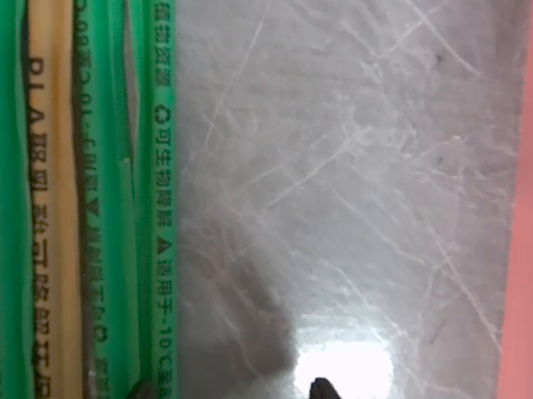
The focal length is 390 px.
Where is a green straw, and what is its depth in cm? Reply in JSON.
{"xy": [100, 61], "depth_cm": 9.0}
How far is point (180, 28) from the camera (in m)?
0.10
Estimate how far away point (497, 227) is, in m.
0.11
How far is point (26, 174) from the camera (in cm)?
9.0
